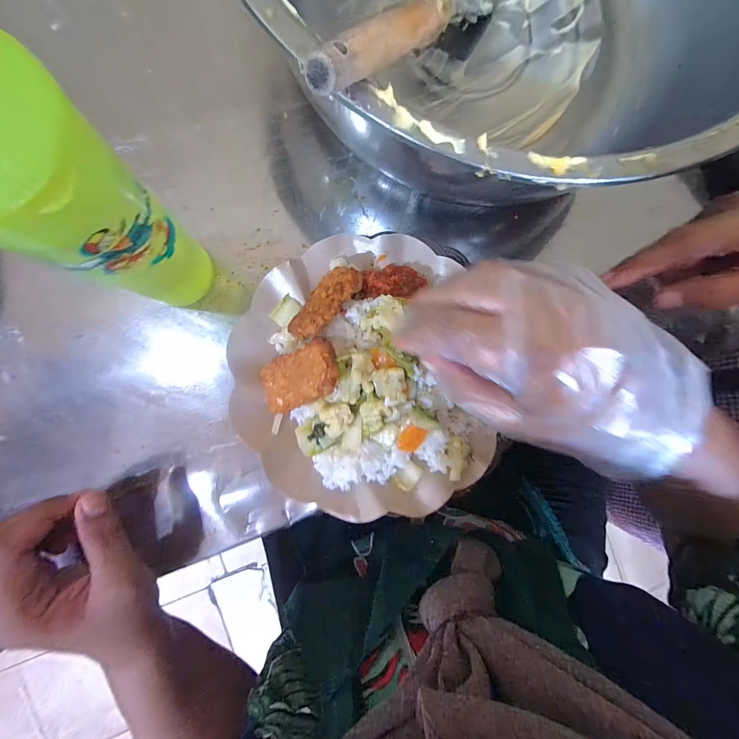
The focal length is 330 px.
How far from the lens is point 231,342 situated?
0.246 m

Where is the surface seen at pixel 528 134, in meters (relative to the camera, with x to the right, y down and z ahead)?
(0.142, -0.210, 0.296)

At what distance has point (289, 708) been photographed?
22.7cm

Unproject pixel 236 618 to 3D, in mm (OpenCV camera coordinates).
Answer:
(-408, 766, 1017)

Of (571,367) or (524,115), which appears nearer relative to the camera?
(571,367)

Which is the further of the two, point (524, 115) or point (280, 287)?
point (524, 115)

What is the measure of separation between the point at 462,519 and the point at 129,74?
64.0cm

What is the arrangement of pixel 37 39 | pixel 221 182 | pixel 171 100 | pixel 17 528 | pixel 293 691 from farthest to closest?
pixel 221 182 > pixel 171 100 > pixel 37 39 > pixel 293 691 > pixel 17 528

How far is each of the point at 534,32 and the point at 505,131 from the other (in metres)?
0.093

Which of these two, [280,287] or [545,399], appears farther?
[280,287]

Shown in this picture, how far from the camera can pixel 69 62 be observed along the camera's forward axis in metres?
0.356

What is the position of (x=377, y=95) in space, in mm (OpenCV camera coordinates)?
(4, -126, 152)

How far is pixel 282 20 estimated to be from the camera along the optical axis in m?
0.149

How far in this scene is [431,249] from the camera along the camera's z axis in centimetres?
27.2

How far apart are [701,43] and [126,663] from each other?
2.056ft

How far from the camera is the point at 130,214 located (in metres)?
0.150

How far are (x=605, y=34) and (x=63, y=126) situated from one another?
42.6cm

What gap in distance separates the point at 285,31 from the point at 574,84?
0.941ft

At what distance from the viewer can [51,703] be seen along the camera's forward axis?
990 millimetres

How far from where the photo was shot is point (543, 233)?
407 mm

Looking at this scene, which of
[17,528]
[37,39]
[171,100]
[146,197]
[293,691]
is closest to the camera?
[146,197]

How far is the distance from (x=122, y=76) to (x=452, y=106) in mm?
391

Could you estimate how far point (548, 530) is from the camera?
1.419ft
